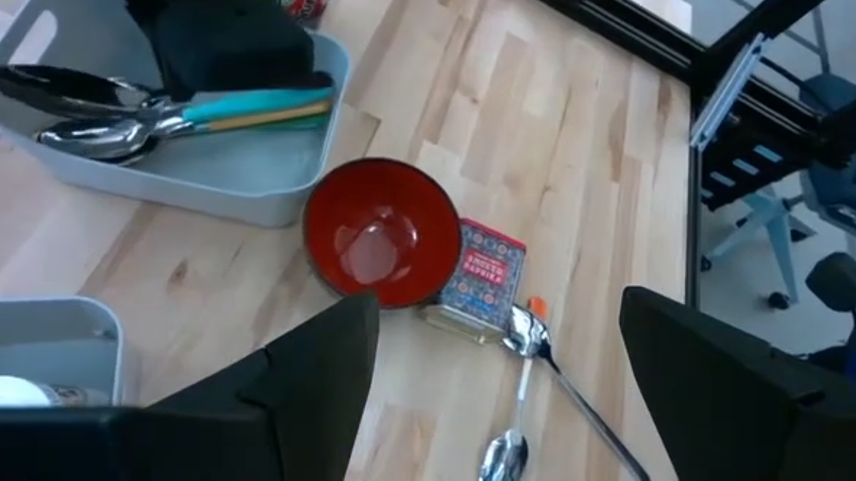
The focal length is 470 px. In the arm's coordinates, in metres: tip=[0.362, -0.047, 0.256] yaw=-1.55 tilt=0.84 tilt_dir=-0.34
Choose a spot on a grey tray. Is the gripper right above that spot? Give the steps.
Grey tray: pixel (281, 177)
Where the gripper would land: (338, 394)
Error right in the image ≈ -0.062 m
Error up in the image ≈ 0.165 m
Image right, in the arm's axes = (cos(yaw), sin(yaw)) = (cos(-1.55), sin(-1.55)) = (0.021, -1.000)
Image up, in the arm's axes = (-sin(yaw), cos(yaw)) = (1.000, 0.021)
Move = error right × image right + error up × image up = -0.062 × (0.021, -1.000) + 0.165 × (1.000, 0.021) = (0.164, 0.065) m
Target = tip + move = (0.362, -0.047) + (0.164, 0.065) = (0.526, 0.018) m
Distance to move = √(0.164² + 0.065²) = 0.176 m
Lined up (within 0.02 m)? 0.176 ≥ 0.02, so no
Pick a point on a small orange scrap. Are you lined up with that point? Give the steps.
Small orange scrap: pixel (538, 307)
Where the gripper would land: (338, 394)
Error right in the image ≈ 0.170 m
Error up in the image ≈ 0.077 m
Image right, in the arm's axes = (cos(yaw), sin(yaw)) = (cos(-1.55), sin(-1.55)) = (0.021, -1.000)
Image up, in the arm's axes = (-sin(yaw), cos(yaw)) = (1.000, 0.021)
Move = error right × image right + error up × image up = 0.170 × (0.021, -1.000) + 0.077 × (1.000, 0.021) = (0.081, -0.168) m
Target = tip + move = (0.362, -0.047) + (0.081, -0.168) = (0.443, -0.215) m
Distance to move = √(0.081² + (-0.168)²) = 0.187 m
Lined up (within 0.02 m)? 0.187 ≥ 0.02, so no
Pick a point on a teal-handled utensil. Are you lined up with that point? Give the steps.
Teal-handled utensil: pixel (267, 105)
Where the gripper would land: (338, 394)
Error right in the image ≈ -0.081 m
Error up in the image ≈ 0.210 m
Image right, in the arm's axes = (cos(yaw), sin(yaw)) = (cos(-1.55), sin(-1.55)) = (0.021, -1.000)
Image up, in the arm's axes = (-sin(yaw), cos(yaw)) = (1.000, 0.021)
Move = error right × image right + error up × image up = -0.081 × (0.021, -1.000) + 0.210 × (1.000, 0.021) = (0.208, 0.085) m
Target = tip + move = (0.362, -0.047) + (0.208, 0.085) = (0.570, 0.038) m
Distance to move = √(0.208² + 0.085²) = 0.225 m
Lined up (within 0.02 m)? 0.225 ≥ 0.02, so no
